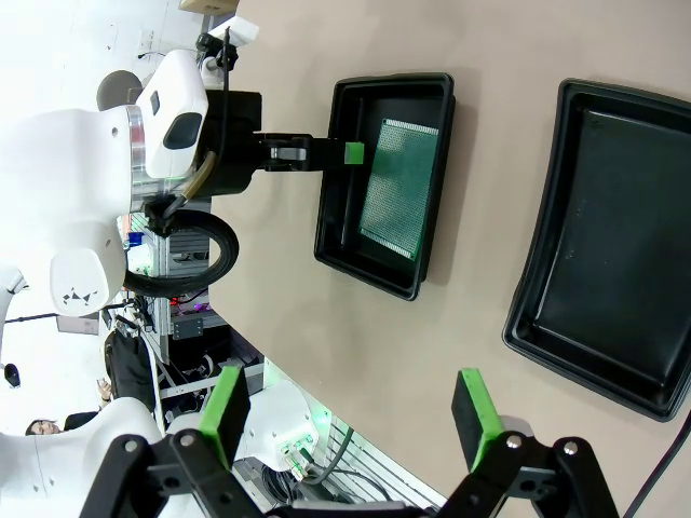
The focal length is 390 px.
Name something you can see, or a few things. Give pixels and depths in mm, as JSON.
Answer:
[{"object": "empty tray", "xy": [606, 313], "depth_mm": 225}]

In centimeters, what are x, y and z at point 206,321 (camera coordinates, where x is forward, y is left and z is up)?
(178.5, 67.2, -25.1)

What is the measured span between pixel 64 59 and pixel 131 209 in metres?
3.042

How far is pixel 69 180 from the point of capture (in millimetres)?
207

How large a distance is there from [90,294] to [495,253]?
12.41 inches

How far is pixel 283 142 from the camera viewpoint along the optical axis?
12.25 inches

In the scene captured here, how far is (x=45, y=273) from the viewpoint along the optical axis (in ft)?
0.717

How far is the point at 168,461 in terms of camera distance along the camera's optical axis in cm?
8.7

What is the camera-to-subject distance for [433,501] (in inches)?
20.69

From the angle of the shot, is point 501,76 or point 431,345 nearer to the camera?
point 501,76

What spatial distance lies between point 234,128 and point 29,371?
315.4cm

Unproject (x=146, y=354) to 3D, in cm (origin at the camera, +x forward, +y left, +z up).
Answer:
(162.3, 93.5, -40.1)

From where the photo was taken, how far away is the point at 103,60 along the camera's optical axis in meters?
2.246

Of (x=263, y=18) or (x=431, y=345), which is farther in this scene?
(x=263, y=18)

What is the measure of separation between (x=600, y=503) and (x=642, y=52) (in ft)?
0.899

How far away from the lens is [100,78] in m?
2.284

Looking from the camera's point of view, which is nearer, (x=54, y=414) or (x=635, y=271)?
(x=635, y=271)

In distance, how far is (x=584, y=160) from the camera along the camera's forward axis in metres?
0.225
